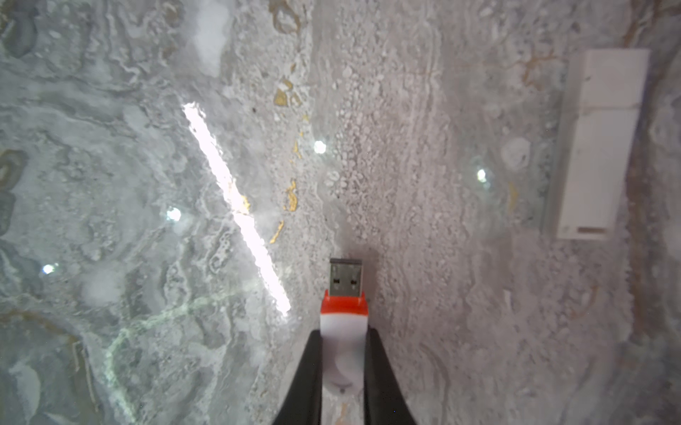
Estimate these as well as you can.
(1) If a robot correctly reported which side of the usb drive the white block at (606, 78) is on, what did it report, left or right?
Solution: right
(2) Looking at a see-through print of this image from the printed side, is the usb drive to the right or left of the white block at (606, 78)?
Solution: left
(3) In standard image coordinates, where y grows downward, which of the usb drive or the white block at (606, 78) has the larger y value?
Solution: the usb drive
